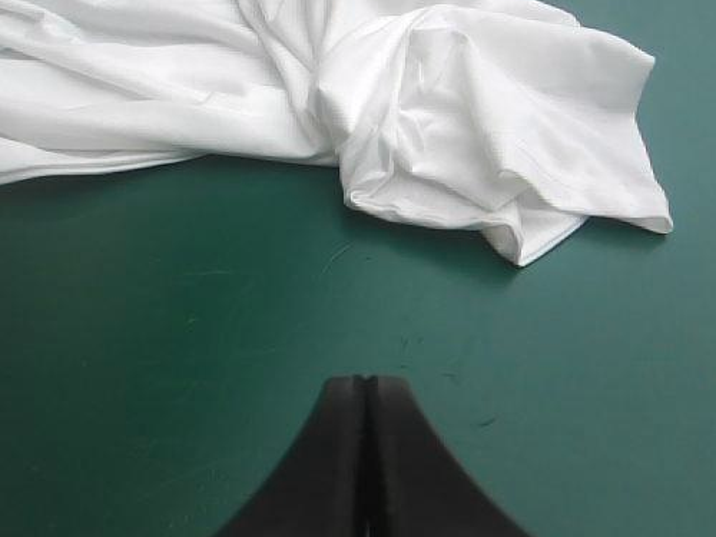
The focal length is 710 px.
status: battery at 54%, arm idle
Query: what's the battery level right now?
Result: the battery is at 54%.
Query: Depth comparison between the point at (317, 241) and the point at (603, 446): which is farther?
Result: point at (317, 241)
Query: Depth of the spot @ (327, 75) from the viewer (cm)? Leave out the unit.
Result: 34.2
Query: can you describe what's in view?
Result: a crumpled piece of white cloth lies across the top of a dark green surface that has some small scratches and marks. the dark gripper pokes in from the bottom middle, and the area between it and the cloth is empty.
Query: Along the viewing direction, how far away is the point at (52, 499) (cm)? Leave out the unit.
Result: 24.9
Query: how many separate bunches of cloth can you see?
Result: just one
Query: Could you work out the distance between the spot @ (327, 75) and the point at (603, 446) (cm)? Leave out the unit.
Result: 20.6
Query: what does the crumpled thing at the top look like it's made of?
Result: it looks like a thin, soft woven fabric.
